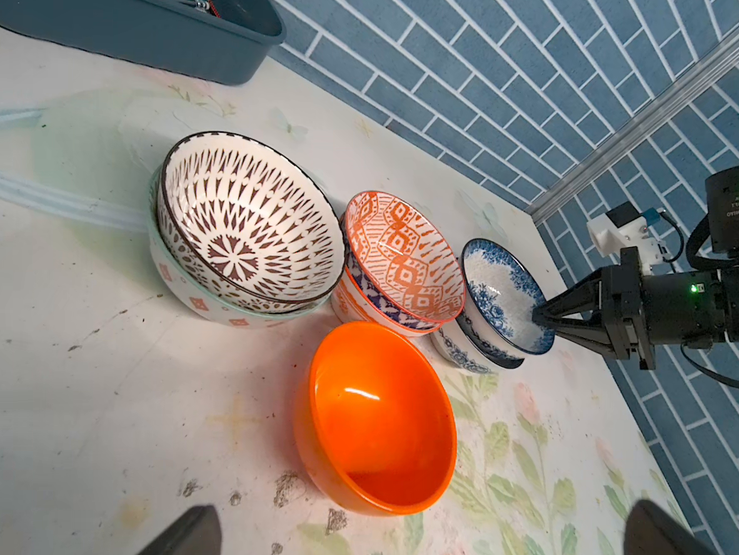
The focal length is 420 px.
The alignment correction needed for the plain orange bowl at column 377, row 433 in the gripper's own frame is 1.2 inches to the left and 5.4 inches down.
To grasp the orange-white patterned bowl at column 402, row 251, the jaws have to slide left.
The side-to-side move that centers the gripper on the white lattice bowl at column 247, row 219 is 4.7 inches to the left.
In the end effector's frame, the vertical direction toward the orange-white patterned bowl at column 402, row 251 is down.
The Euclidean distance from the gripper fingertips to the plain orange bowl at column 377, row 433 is 8.1 inches.
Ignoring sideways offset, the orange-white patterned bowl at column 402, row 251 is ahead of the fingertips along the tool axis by 11.1 inches.
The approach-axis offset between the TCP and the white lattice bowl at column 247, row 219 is 8.5 inches.
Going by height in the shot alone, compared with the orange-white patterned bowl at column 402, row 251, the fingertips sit lower.
